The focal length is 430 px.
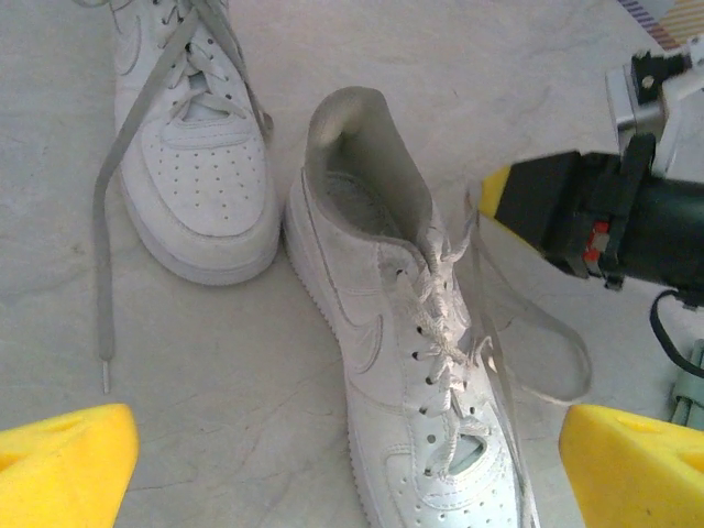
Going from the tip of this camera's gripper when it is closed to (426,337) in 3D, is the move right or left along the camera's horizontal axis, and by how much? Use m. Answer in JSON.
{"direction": "right", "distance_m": 0.037}

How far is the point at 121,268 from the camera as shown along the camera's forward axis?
0.900 ft

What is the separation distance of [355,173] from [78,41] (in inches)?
10.59

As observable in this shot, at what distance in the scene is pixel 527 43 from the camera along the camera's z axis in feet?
1.65

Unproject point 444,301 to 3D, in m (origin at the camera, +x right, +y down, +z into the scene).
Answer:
(0.048, 0.018, 0.208)

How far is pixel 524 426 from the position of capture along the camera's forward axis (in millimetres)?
285

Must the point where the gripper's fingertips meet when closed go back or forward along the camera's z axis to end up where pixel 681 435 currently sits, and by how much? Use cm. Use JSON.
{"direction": "back", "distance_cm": 1.7}

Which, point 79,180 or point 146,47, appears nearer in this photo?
point 146,47

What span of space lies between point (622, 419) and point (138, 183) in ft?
0.87

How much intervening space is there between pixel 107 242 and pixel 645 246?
0.31 metres

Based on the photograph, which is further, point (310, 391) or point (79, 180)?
point (79, 180)

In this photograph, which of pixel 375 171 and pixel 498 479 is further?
pixel 375 171

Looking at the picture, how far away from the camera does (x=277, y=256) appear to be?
303 mm

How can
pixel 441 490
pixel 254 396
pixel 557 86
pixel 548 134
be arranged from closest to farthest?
pixel 441 490 → pixel 254 396 → pixel 548 134 → pixel 557 86

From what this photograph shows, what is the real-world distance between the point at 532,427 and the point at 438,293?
0.15 meters

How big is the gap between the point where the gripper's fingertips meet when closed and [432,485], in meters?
0.12

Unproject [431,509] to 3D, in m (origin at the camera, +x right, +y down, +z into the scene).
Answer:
(0.038, 0.109, 0.191)

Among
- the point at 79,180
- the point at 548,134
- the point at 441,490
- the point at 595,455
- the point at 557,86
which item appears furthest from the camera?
the point at 557,86

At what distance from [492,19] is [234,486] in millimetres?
552

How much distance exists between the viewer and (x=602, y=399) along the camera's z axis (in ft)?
1.01

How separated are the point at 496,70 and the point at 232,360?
0.41 m

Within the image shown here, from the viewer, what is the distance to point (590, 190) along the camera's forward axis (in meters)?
0.23

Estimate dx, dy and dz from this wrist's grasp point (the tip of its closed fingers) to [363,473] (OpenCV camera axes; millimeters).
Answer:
(9, 75, 135)

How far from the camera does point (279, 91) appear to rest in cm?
37.7

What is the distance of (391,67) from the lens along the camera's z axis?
427mm

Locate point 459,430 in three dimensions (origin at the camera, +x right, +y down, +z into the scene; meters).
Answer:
(0.054, 0.078, 0.204)

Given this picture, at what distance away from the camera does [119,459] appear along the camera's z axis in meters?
0.09
